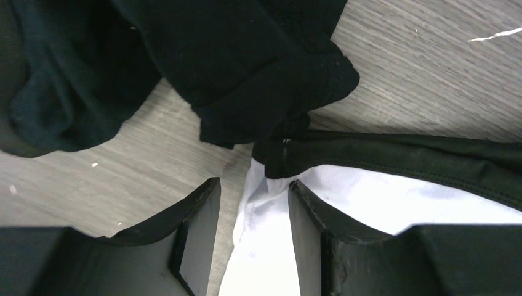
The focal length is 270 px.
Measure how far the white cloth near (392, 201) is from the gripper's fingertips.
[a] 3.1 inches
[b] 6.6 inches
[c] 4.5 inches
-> [a]
